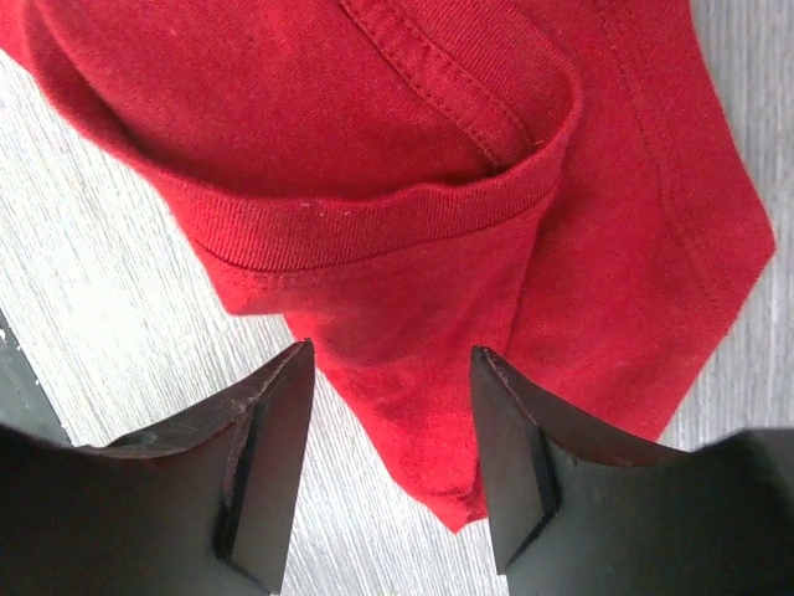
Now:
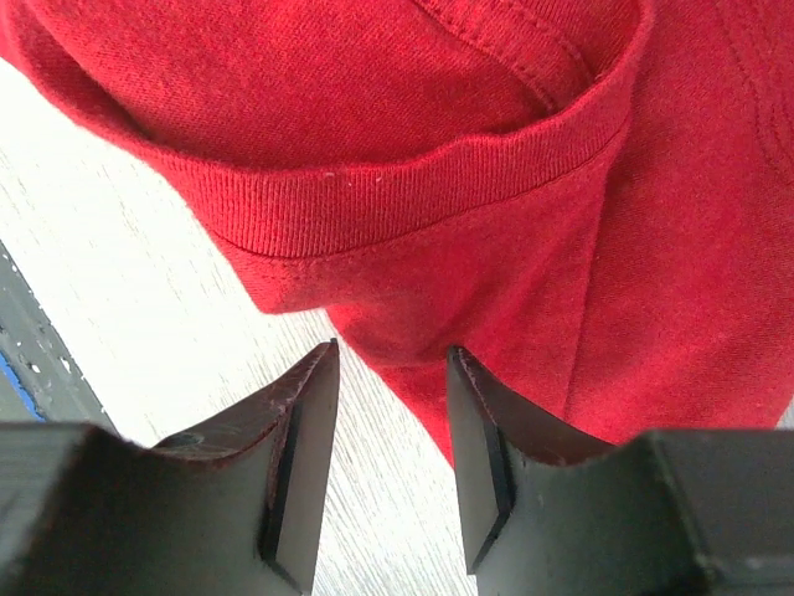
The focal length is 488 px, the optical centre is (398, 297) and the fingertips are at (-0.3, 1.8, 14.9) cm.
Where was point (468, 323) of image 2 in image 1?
[412, 336]
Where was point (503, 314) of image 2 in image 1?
[441, 331]
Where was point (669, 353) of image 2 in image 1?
[577, 374]
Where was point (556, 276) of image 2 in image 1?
[489, 302]
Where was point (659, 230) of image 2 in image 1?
[576, 272]
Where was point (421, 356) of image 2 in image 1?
[366, 362]
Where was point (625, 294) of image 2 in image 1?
[545, 322]
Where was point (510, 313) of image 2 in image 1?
[448, 330]
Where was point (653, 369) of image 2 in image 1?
[562, 386]
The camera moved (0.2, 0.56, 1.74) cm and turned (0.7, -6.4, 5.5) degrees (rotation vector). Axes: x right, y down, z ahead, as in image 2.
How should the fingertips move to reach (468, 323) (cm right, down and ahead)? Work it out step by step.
Match in image 1: (412, 336)
Lens distortion: small
With the camera's turn undone = (412, 336) rotated by (-0.7, 6.4, -5.5) degrees = (471, 338)
Disparity in y = 338 - 323 = 15 px
Pixels from centre = 338 - 297 = 41 px
Depth = (focal length * move down - pixels from centre * move ahead) / disparity = (488 * 0.56 - 41 * 1.74) / 15 = (273.28 - 71.34) / 15 = 201.94 / 15 = 13.5 cm
Right of the camera = (x - centre x) * depth / focal length = (468 - 398) * 13.5 / 488 = 1.9 cm
Down from the camera = (y - centre y) * depth / focal length = (323 - 297) * 13.5 / 488 = 0.7 cm
From the fingertips = (right, down, depth) - fingertips = (1.9, 0.7, 13.5) - (-0.3, 1.8, 14.9) = (2.2, -1.1, -1.4) cm
If I closed now, would that point be between the fingertips? no
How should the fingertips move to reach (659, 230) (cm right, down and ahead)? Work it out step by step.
Match in image 1: (576, 272)
Lens distortion: small
With the camera's turn undone = (576, 272) rotated by (-0.7, 6.4, -5.5) degrees = (637, 256)
Disparity in y = 256 - 230 = 26 px
Pixels from centre = 256 - 297 = -41 px
Depth = (focal length * move down - pixels from centre * move ahead) / disparity = (488 * 0.56 - (-41) * 1.74) / 26 = (273.28 - (-71.34)) / 26 = 344.62 / 26 = 13.3 cm
Right of the camera = (x - centre x) * depth / focal length = (659 - 398) * 13.3 / 488 = 7.1 cm
Down from the camera = (y - centre y) * depth / focal length = (230 - 297) * 13.3 / 488 = -1.8 cm
From the fingertips = (right, down, depth) - fingertips = (7.1, -1.8, 13.3) - (-0.3, 1.8, 14.9) = (7.4, -3.6, -1.6) cm
If I closed now, would that point be between the fingertips? no
